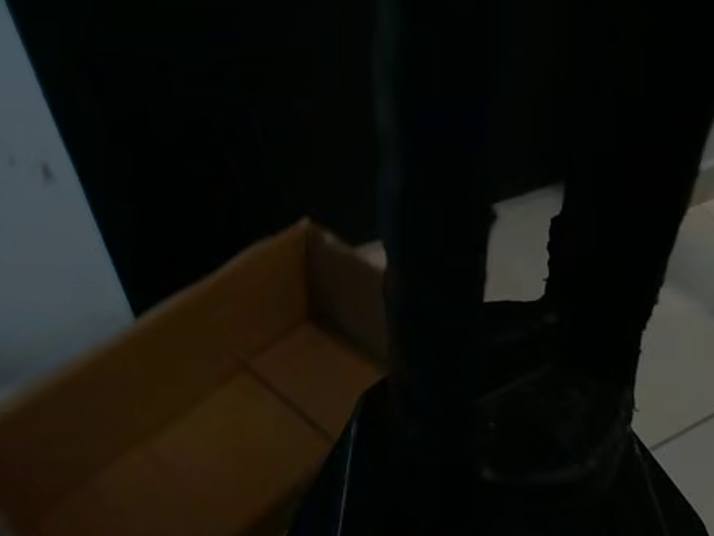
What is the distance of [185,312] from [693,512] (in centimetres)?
71.3

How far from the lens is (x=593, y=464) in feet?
0.204

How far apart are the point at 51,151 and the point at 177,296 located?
213 millimetres

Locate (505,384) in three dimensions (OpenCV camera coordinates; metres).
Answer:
(0.015, 0.012, 0.064)

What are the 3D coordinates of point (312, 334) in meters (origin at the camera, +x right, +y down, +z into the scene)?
(-0.057, 0.090, 0.899)

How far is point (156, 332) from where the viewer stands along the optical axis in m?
0.723

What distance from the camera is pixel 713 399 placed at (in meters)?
0.815

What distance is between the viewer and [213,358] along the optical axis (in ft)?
2.645

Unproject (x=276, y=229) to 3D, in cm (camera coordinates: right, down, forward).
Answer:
(-9.8, -4.8, 83.9)

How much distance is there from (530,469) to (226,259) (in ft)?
2.555

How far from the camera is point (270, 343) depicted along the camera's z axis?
87.7 cm

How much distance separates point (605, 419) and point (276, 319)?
80.8cm

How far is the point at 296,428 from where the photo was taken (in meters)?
0.801

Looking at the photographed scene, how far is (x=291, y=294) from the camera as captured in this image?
86.0 cm

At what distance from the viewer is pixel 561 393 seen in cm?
6.4

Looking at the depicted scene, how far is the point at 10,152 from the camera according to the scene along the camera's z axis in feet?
1.851
